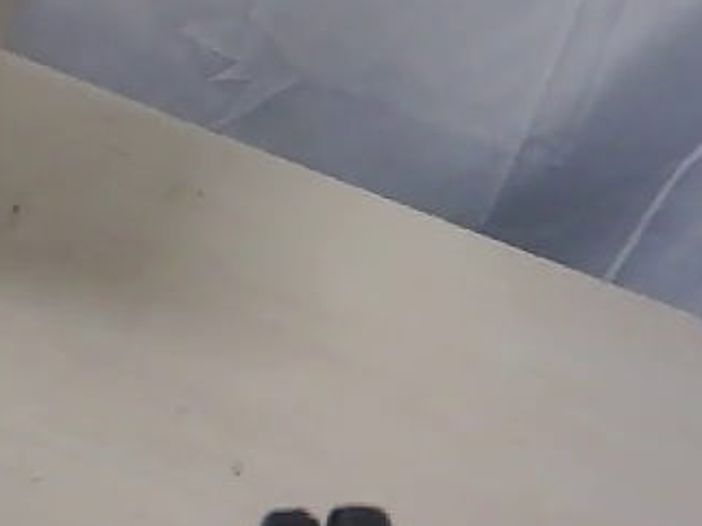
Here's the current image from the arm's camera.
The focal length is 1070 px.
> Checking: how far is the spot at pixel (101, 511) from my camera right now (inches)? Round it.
15 in
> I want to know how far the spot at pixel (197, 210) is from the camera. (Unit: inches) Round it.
23 in
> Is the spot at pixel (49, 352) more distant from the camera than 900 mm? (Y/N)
N
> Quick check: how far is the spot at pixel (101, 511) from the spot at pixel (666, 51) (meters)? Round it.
0.56 m
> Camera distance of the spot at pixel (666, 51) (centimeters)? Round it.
77 cm
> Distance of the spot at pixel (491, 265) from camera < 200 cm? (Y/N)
Y
